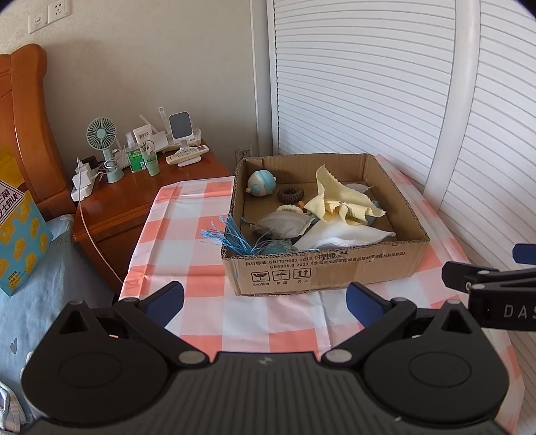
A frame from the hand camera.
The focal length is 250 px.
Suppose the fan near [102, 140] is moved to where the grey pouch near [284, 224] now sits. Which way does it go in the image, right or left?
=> Right.
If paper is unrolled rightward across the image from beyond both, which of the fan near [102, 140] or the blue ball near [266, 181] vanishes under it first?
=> The fan.
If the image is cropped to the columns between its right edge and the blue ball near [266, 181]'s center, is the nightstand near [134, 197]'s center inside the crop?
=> No.
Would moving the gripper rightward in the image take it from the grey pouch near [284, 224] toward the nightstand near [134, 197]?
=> No.
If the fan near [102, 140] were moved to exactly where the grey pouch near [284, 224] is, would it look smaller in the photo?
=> No.
